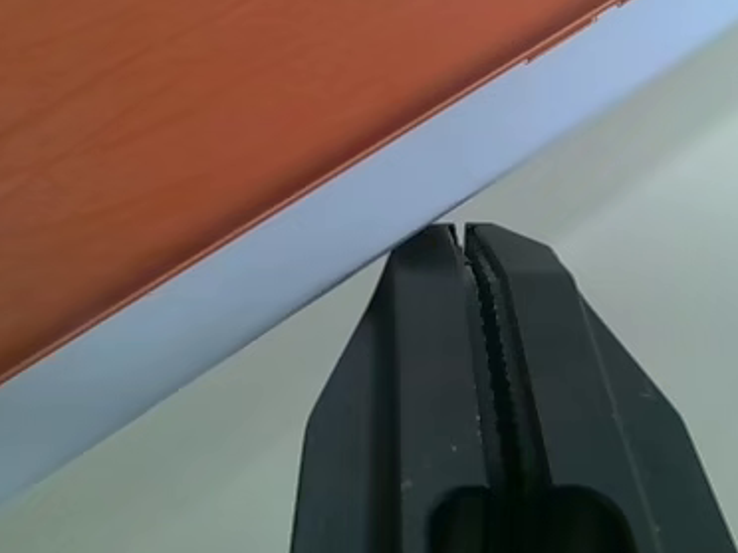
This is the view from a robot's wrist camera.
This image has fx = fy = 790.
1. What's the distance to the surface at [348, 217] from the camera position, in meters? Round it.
It's 0.09 meters away.
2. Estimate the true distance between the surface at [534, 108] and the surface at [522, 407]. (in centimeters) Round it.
About 4 centimeters, straight-line.
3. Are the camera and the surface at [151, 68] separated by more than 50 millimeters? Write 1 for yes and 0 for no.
1
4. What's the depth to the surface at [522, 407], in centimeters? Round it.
It's about 7 centimeters away.
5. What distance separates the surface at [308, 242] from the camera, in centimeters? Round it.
Close to 9 centimeters.
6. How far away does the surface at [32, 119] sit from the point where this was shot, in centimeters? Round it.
9 centimeters or so.
